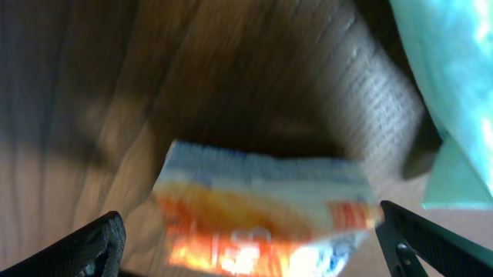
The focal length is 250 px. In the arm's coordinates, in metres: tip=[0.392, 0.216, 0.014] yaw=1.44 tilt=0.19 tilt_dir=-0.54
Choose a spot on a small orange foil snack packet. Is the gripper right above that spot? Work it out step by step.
Small orange foil snack packet: pixel (254, 201)
Where the gripper would land: (243, 229)
Offset right in the image: about 0.004 m
Offset up in the image: about 0.018 m
Image right, in the arm's axes = (cos(yaw), sin(yaw)) = (cos(1.44), sin(1.44)) = (0.130, 0.991)
Image up, in the arm's axes = (-sin(yaw), cos(yaw)) = (-0.991, 0.130)
Move = offset right * image right + offset up * image up = 0.004 * (0.130, 0.991) + 0.018 * (-0.991, 0.130) = (-0.017, 0.006) m
Target = tip + move = (0.392, 0.216) + (-0.017, 0.006) = (0.375, 0.222) m
Distance to move = sqrt((-0.017)^2 + 0.006^2) = 0.018 m
Lined up (within 0.02 m)? 0.018 < 0.02, so yes
